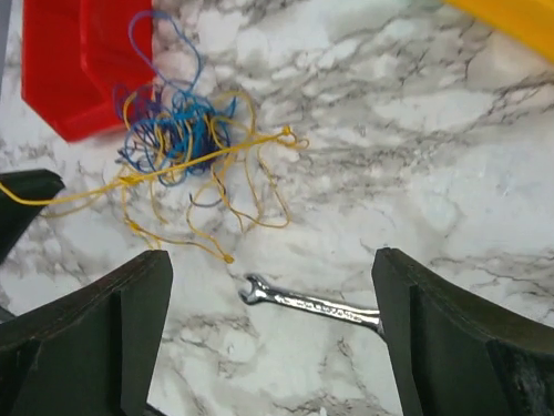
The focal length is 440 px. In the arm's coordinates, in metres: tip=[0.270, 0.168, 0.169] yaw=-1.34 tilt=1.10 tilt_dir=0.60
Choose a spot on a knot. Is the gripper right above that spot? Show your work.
Knot: pixel (181, 131)
Where the gripper would land: (423, 252)
Gap right in the picture ≈ -0.173 m
Gap up in the picture ≈ 0.096 m
Picture right, in the arm's axes = (cos(yaw), sin(yaw)) = (cos(-1.34), sin(-1.34)) = (0.229, -0.973)
Picture up, in the arm's axes = (-sin(yaw), cos(yaw)) = (0.973, 0.229)
Move = gap right * picture right + gap up * picture up = -0.173 * (0.229, -0.973) + 0.096 * (0.973, 0.229) = (0.054, 0.190) m
New position = tip + move = (0.270, 0.168) + (0.054, 0.190) = (0.324, 0.358) m
Distance to move = sqrt(0.054^2 + 0.190^2) = 0.198 m
Lined up (within 0.02 m)? 0.198 >= 0.02, so no
